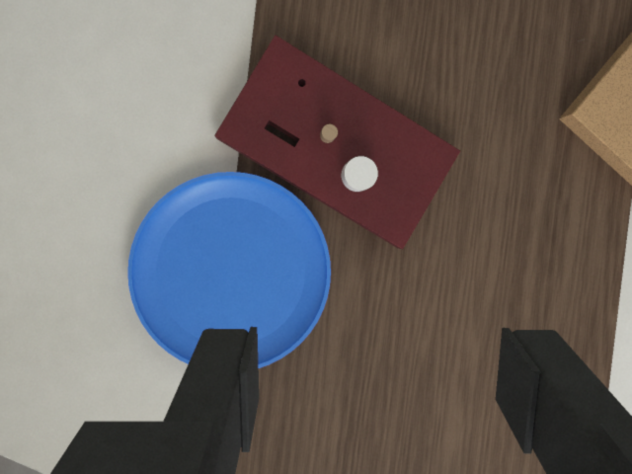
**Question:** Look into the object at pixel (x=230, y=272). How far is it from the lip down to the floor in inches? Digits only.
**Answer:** 0.4

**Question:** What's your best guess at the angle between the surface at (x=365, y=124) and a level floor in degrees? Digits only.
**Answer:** 0

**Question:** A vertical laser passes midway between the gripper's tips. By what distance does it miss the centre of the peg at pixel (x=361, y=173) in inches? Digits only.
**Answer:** 3.1

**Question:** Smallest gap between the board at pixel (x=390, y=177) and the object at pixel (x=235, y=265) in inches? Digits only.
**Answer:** 0.2

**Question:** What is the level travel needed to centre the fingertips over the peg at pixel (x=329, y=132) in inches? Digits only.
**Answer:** 3.9

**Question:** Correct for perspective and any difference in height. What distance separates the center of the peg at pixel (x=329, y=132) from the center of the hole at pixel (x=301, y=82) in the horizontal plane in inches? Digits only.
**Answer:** 1.6

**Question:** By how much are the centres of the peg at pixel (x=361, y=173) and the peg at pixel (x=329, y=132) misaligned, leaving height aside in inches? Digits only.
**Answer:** 1.4

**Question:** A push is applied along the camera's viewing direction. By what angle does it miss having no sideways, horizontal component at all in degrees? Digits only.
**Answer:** 5

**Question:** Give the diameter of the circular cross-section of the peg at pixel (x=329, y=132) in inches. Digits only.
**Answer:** 0.4

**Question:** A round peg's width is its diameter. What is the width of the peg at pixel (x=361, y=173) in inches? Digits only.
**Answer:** 0.9

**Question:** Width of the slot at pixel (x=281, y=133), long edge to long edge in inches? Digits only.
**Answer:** 0.3

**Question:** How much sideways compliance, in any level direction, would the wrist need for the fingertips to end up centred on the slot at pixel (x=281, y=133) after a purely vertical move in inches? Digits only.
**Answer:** 3.9

